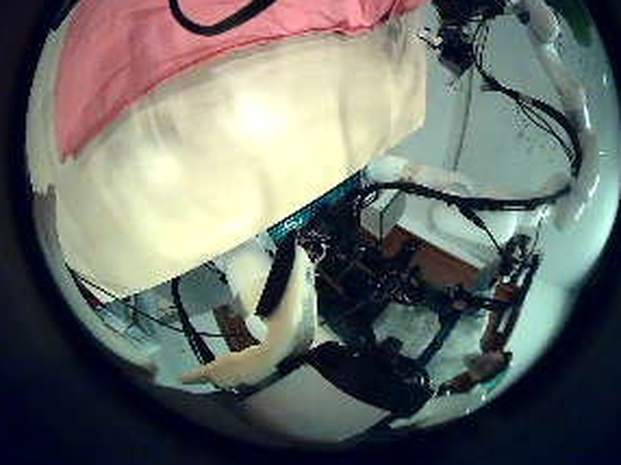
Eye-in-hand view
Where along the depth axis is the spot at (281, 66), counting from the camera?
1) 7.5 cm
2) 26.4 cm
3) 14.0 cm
3
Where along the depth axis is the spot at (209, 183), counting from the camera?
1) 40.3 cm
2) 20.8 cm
2
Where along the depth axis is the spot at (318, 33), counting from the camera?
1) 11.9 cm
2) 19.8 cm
1
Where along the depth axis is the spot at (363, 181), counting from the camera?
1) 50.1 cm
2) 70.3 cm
1
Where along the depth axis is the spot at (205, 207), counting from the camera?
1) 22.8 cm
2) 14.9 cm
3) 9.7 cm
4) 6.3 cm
1
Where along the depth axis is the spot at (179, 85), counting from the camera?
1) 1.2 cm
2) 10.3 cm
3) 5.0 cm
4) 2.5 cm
2
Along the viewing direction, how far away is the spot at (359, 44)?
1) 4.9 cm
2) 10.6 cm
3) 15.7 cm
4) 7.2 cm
3
